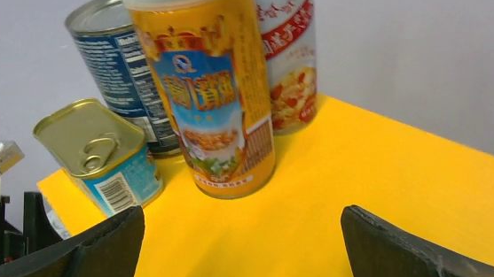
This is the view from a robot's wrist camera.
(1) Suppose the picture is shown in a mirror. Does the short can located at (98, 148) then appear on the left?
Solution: no
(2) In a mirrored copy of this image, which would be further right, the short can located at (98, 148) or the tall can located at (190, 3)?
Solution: the short can
